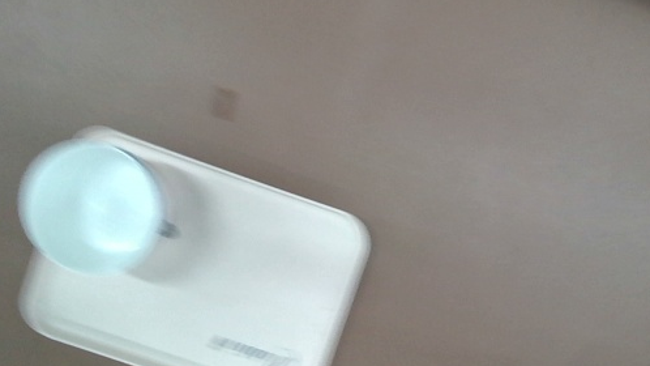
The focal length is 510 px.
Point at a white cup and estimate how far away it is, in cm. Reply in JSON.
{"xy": [94, 207], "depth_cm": 49.5}
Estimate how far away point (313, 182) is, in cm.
51.6
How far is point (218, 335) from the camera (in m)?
0.524
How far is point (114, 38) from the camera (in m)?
0.500
